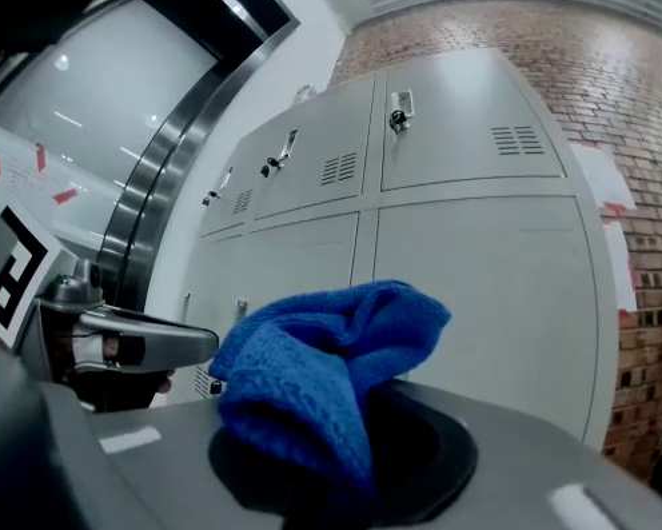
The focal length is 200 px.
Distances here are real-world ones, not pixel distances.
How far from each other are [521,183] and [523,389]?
0.772ft

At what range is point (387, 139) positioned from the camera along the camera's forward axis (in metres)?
0.315

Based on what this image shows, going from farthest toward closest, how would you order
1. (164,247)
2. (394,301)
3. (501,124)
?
1. (164,247)
2. (501,124)
3. (394,301)

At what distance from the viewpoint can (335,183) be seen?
342 millimetres

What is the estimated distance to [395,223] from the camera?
256mm

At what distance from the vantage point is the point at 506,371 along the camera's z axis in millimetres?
138

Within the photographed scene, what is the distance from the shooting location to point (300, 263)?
0.322 meters

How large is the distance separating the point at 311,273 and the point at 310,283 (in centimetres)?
1.6

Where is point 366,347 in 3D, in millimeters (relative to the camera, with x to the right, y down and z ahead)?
(16, 39, 90)

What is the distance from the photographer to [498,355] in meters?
0.148

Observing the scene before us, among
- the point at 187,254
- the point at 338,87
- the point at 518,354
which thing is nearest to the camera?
the point at 518,354

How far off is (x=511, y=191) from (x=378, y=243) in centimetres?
18.5

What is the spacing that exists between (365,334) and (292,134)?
1.898 ft

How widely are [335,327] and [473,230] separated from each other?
207mm

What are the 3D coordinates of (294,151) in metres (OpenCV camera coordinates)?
(-0.093, -0.277, 0.459)

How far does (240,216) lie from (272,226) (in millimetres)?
148

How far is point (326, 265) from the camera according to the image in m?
0.295

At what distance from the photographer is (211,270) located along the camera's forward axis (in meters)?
0.487

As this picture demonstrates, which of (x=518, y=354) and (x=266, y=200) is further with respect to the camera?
(x=266, y=200)

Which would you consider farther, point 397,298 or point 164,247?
point 164,247

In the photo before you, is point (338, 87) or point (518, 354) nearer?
point (518, 354)

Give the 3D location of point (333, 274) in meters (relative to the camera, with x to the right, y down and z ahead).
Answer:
(0.003, 0.013, 0.283)

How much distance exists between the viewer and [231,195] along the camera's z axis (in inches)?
22.36
